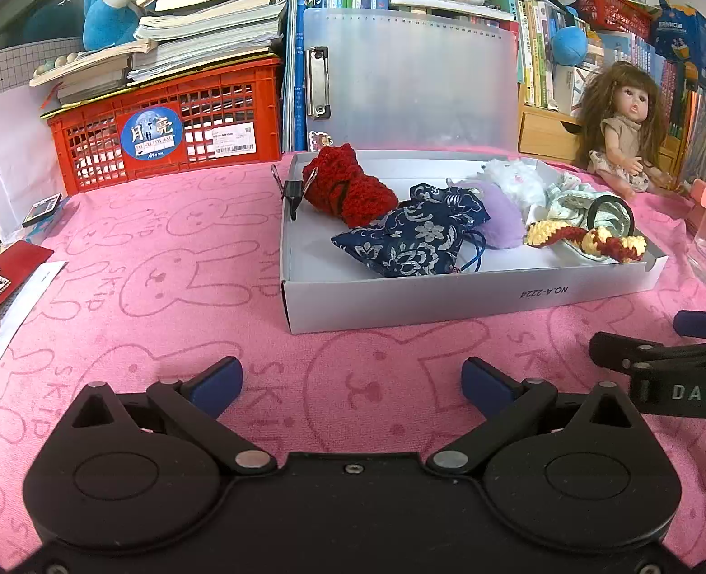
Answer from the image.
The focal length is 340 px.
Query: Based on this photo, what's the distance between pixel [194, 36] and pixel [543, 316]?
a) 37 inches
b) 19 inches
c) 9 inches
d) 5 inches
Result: b
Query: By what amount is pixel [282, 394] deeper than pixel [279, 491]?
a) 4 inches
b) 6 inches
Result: a
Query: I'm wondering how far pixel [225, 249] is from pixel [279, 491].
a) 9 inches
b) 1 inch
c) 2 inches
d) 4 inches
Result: a
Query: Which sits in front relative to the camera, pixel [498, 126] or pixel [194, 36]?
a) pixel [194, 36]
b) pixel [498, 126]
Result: a
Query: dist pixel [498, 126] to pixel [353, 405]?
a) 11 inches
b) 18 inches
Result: b
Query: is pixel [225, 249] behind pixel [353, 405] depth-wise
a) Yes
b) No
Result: a
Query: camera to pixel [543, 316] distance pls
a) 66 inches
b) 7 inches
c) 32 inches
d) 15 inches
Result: b
